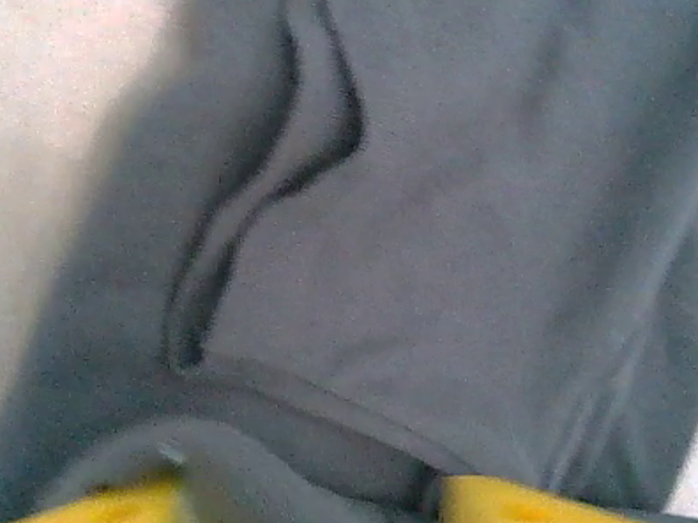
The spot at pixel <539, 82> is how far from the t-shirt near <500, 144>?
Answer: 20 millimeters.
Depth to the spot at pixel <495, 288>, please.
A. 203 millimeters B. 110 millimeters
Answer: A. 203 millimeters
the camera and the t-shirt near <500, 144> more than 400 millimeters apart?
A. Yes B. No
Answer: B. No
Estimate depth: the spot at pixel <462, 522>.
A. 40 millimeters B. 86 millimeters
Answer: B. 86 millimeters
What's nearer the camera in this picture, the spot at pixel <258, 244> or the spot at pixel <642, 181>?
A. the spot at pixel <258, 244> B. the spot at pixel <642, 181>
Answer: A. the spot at pixel <258, 244>
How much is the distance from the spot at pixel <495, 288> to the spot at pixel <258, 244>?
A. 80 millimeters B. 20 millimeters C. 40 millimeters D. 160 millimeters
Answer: A. 80 millimeters
